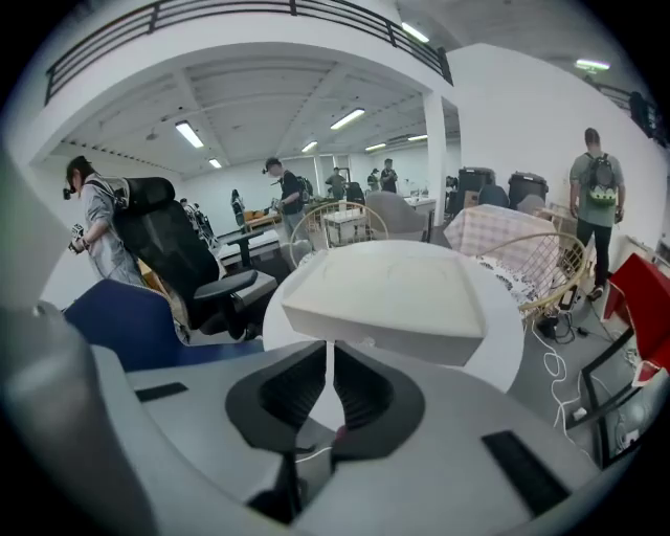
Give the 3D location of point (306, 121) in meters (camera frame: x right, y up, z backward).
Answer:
(-0.681, 3.500, -3.065)

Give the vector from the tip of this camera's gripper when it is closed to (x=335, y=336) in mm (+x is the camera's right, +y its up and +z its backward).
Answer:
(9, -43, -94)

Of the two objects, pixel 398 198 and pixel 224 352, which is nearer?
pixel 224 352

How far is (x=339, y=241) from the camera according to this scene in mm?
1842

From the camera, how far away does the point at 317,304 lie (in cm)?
19.8

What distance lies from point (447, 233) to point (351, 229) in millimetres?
1103

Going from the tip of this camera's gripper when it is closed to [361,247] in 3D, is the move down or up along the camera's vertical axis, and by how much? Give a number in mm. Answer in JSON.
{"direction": "up", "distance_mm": 106}

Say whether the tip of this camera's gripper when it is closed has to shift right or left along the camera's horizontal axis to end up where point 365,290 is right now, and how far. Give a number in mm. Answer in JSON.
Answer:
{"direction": "right", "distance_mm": 49}

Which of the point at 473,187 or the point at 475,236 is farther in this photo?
the point at 473,187

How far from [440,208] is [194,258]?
11.107 feet

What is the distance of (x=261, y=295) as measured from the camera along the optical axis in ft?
2.235

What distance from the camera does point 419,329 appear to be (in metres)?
0.141

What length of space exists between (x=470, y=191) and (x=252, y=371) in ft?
10.136

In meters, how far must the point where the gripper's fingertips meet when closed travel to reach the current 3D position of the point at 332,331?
0.096

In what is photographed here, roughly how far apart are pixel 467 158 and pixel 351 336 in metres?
3.914

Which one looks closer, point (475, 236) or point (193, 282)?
point (193, 282)

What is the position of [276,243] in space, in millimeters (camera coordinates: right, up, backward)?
(-561, 210, -1495)

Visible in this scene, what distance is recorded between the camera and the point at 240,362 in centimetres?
6.4

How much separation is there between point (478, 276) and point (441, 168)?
2.903 m

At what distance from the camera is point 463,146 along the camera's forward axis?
2139 mm

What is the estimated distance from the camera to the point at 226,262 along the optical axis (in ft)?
4.278

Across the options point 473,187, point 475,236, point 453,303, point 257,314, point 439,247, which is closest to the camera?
point 453,303

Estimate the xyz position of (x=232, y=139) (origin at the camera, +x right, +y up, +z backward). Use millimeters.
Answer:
(-2622, 3247, -3045)

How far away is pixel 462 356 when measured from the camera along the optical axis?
0.131 meters

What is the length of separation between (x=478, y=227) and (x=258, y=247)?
178.1cm

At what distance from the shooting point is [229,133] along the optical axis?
2664 millimetres

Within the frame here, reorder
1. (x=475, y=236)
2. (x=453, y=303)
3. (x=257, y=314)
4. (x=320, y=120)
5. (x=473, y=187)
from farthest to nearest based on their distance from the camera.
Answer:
(x=320, y=120) → (x=473, y=187) → (x=475, y=236) → (x=257, y=314) → (x=453, y=303)
